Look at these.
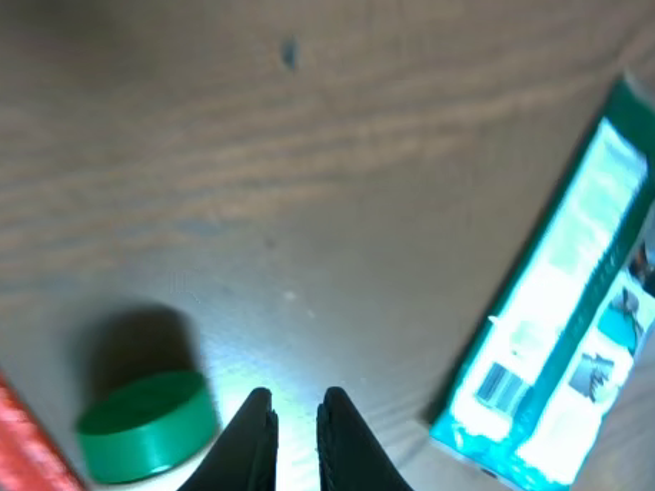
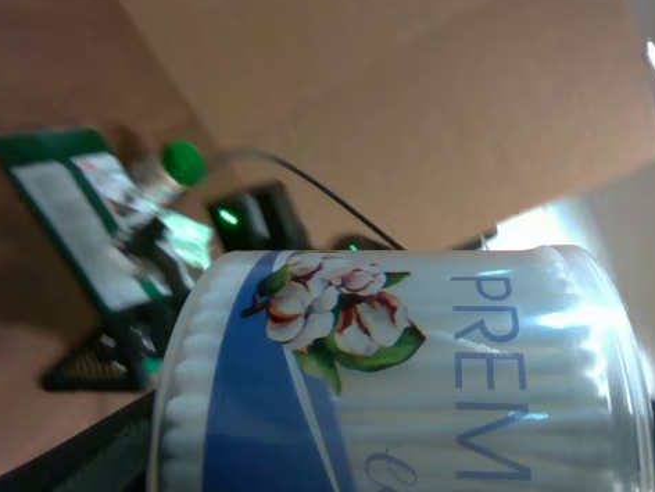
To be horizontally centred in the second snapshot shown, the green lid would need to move right.
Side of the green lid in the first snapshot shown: left.
